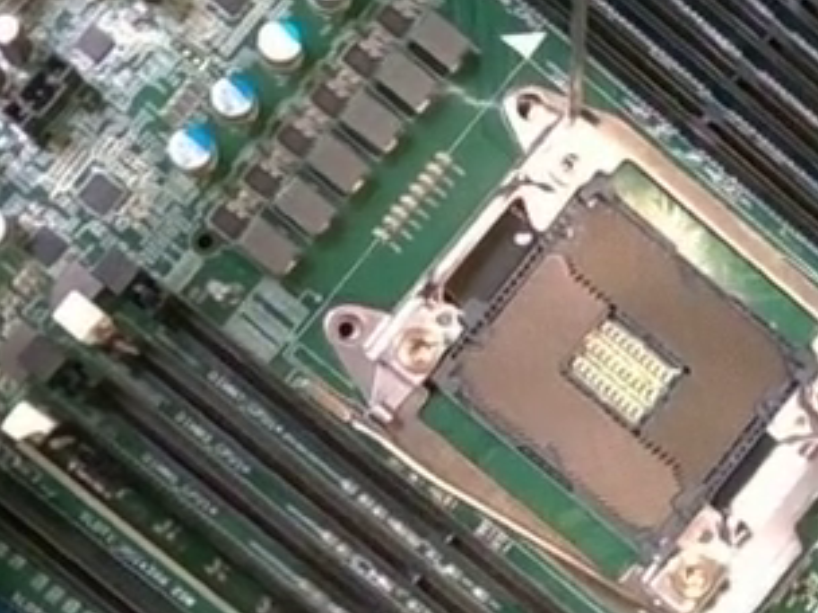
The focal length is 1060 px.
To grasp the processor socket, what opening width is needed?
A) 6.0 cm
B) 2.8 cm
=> A
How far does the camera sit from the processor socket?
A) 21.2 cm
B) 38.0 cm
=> A
